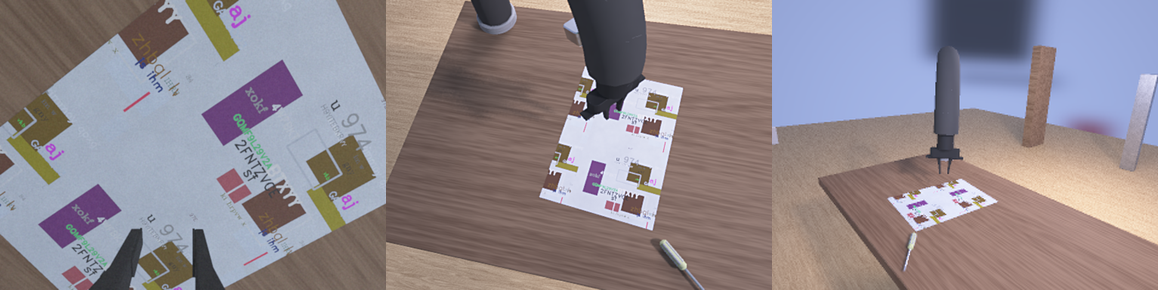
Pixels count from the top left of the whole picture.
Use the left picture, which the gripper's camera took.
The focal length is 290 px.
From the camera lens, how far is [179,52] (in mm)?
189

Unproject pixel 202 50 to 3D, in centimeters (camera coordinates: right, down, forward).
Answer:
(0.6, -6.1, 18.8)

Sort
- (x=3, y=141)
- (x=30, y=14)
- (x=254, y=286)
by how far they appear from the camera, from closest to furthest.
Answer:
(x=30, y=14)
(x=3, y=141)
(x=254, y=286)

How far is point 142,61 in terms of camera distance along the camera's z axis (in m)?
0.191

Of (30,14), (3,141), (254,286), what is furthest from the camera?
(254,286)

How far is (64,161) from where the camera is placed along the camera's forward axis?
21.5 cm

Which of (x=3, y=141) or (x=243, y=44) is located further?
(x=3, y=141)

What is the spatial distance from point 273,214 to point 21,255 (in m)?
0.209

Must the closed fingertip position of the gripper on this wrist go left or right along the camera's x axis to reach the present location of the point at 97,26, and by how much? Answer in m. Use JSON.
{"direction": "left", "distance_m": 0.049}

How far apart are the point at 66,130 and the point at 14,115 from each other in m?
0.037

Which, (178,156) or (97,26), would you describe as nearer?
(97,26)

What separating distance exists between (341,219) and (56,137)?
8.79 inches

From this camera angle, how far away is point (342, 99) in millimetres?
197

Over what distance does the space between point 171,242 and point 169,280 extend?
0.039 meters

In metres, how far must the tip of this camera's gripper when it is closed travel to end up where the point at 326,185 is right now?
0.142

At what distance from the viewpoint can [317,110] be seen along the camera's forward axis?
0.655 feet

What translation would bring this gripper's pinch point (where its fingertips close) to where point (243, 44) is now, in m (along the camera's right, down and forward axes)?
(0.044, -0.105, 0.056)

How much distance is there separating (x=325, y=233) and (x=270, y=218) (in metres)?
0.047

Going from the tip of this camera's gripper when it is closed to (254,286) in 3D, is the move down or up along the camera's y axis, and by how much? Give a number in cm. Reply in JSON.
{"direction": "down", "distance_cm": 8.0}

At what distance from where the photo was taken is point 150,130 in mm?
206

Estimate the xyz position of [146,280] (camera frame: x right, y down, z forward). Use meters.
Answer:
(-0.040, 0.116, 0.250)

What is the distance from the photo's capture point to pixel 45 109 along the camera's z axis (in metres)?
0.203

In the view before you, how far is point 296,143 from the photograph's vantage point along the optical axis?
0.208 meters

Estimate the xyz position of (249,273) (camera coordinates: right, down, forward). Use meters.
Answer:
(0.047, 0.108, 0.245)

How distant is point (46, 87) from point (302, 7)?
174 mm

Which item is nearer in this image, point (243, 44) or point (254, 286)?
point (243, 44)

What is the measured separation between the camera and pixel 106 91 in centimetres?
19.8
